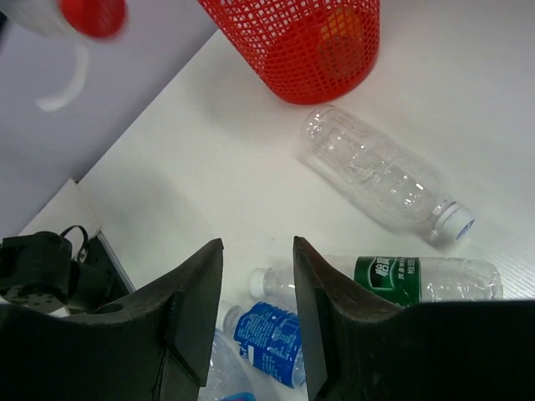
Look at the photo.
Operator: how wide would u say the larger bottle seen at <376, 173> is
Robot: Around 8 cm.
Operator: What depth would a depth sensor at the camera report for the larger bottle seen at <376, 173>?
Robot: Around 37 cm.
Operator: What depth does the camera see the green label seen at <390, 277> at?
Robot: Around 28 cm.
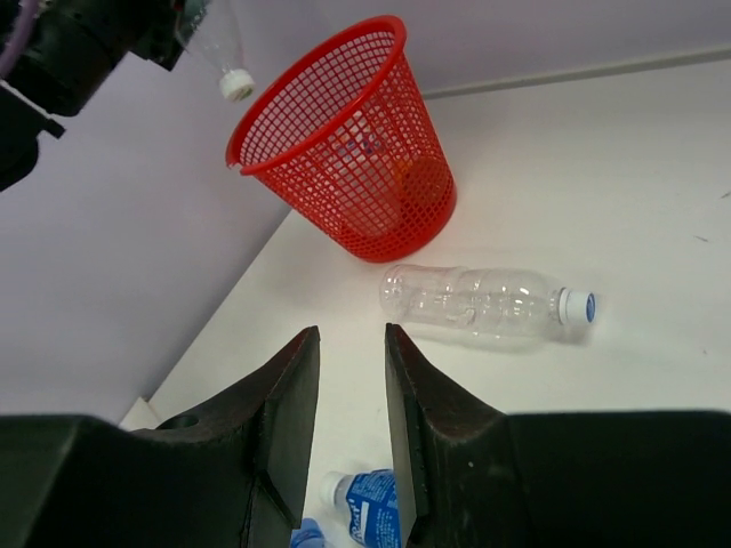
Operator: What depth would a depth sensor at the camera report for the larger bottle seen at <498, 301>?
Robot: Around 44 cm.
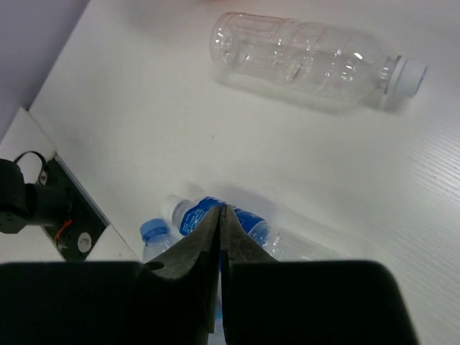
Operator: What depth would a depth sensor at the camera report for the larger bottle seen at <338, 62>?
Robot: Around 27 cm.
